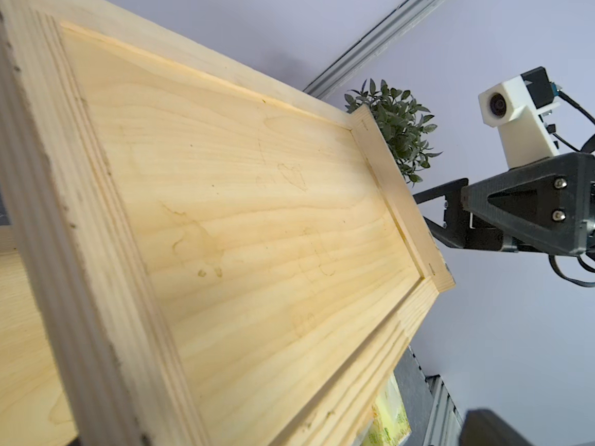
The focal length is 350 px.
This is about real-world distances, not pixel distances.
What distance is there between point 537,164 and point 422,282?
0.114m

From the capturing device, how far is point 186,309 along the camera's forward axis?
0.105 metres

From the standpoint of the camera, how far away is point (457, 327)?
804 mm

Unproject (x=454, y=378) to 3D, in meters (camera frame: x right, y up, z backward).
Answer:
(0.374, -0.349, -0.825)

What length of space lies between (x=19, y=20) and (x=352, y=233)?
0.616 ft

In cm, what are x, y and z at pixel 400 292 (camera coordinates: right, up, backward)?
(7.4, -4.7, -25.1)

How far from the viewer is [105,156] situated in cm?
10.3

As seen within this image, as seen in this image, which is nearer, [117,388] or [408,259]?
[117,388]

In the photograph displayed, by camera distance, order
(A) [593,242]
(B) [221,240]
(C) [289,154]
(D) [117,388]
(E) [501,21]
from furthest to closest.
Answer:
(E) [501,21], (A) [593,242], (C) [289,154], (B) [221,240], (D) [117,388]

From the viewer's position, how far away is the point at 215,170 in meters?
0.148

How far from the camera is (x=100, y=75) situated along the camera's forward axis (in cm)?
11.7

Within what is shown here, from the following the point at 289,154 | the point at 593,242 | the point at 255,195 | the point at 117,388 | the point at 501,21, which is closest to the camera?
the point at 117,388

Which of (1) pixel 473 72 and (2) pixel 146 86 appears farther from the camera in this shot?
(1) pixel 473 72

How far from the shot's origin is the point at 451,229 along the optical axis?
328mm

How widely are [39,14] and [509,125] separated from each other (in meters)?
0.312

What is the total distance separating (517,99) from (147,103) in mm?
276

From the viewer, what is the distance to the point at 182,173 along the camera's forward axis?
0.433 ft

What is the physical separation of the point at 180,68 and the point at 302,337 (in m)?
0.122

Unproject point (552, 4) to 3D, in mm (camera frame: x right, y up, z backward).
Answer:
(476, 382, -666)

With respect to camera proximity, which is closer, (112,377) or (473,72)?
(112,377)

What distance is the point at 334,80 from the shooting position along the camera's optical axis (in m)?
0.845

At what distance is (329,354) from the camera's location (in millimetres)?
154

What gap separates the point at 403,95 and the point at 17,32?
0.609 meters
